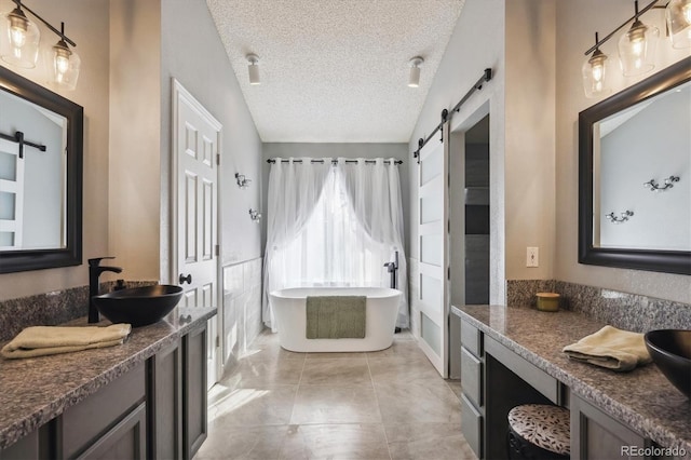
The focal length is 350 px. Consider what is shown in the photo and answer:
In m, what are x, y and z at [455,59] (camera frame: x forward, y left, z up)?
(2.92, -0.92, 1.43)

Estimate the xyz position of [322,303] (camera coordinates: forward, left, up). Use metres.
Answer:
(3.75, 0.25, -0.80)

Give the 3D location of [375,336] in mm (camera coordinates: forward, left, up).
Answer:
(3771, -322, -1152)

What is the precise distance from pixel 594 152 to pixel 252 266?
3500 mm

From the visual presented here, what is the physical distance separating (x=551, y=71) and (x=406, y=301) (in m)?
3.24

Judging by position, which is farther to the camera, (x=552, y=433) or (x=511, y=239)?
(x=511, y=239)

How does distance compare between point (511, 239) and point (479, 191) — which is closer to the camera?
point (511, 239)

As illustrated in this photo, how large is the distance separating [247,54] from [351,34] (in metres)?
1.00

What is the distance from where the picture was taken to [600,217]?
1.71m

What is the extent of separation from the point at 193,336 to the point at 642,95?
2313mm

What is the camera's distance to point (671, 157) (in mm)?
1338

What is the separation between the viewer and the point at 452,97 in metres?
2.97

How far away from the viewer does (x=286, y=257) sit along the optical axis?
4727 mm

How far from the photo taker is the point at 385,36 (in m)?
3.01

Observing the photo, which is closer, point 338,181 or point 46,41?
point 46,41

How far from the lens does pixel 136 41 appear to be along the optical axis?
199 cm

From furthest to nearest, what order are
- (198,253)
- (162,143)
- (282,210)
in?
1. (282,210)
2. (198,253)
3. (162,143)

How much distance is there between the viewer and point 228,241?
3.29 m

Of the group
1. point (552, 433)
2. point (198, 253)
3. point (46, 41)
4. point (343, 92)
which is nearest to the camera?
point (552, 433)

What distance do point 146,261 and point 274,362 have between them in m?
1.90

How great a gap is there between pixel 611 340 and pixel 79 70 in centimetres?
250

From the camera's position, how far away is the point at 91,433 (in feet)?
3.29

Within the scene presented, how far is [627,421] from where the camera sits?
0.83m
